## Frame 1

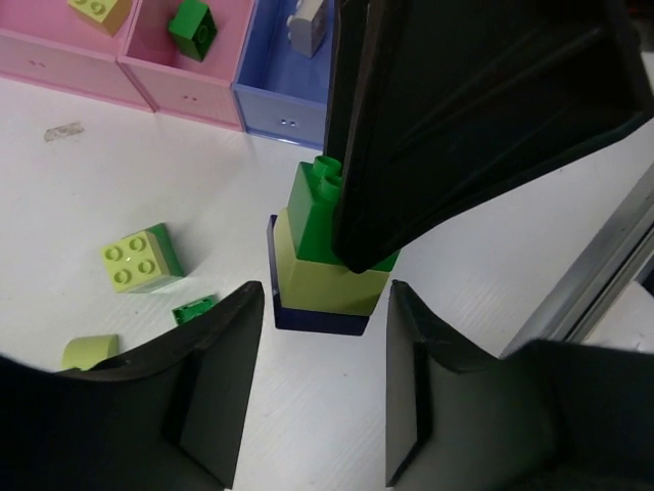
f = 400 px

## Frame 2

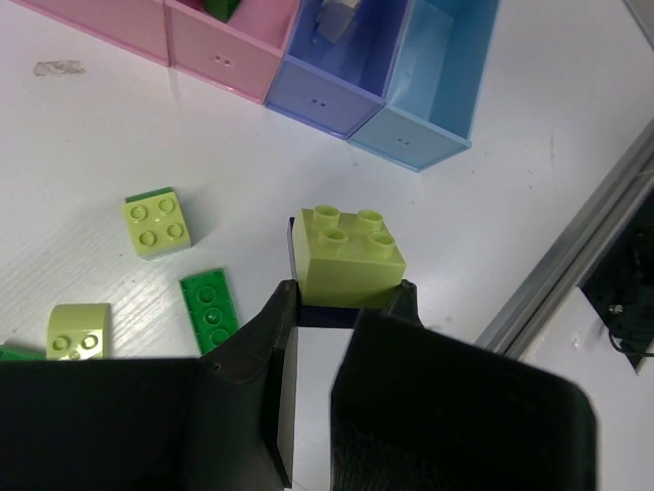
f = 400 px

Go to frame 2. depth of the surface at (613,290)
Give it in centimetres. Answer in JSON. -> {"value_cm": 42.1}
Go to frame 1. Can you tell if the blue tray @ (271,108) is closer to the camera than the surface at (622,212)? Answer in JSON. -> {"value": true}
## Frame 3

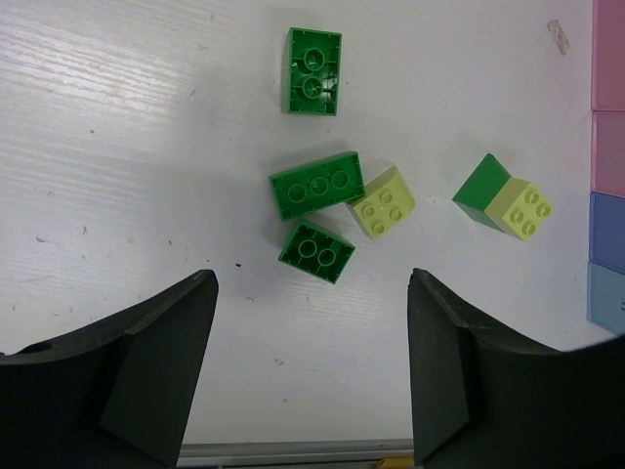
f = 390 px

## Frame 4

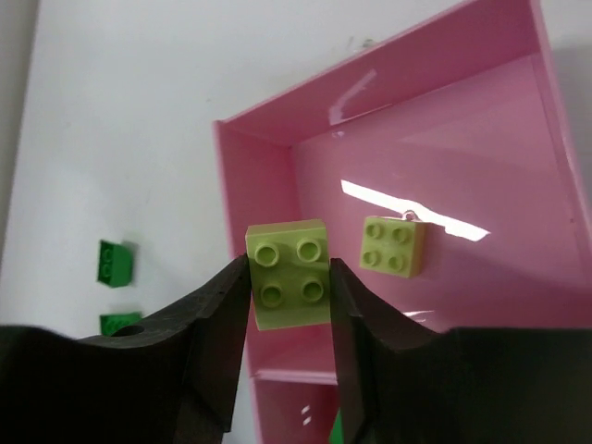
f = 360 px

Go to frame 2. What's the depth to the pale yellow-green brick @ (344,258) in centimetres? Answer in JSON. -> {"value_cm": 12.6}
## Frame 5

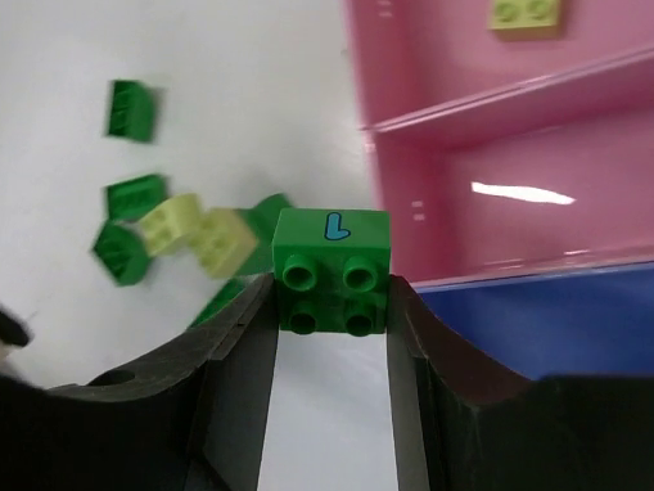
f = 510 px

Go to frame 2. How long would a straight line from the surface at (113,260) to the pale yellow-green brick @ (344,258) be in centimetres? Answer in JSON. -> {"value_cm": 21.7}
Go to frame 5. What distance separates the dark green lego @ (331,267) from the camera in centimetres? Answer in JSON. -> {"value_cm": 13.2}
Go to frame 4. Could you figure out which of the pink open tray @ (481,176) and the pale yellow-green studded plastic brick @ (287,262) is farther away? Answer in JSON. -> {"value": "pink open tray"}
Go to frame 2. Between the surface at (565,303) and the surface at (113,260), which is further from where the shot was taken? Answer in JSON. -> {"value": "surface at (565,303)"}
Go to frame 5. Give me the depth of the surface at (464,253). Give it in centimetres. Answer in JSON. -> {"value_cm": 27.6}
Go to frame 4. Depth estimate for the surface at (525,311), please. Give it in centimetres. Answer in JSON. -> {"value_cm": 18.6}
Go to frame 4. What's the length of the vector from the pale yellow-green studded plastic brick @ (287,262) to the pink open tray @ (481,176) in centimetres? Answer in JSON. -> {"value_cm": 12.6}
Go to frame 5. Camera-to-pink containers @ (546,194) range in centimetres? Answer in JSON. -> {"value_cm": 25.2}
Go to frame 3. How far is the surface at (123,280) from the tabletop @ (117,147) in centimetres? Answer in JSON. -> {"value_cm": 8.9}
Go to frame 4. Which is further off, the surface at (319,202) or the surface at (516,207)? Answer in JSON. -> {"value": "surface at (319,202)"}
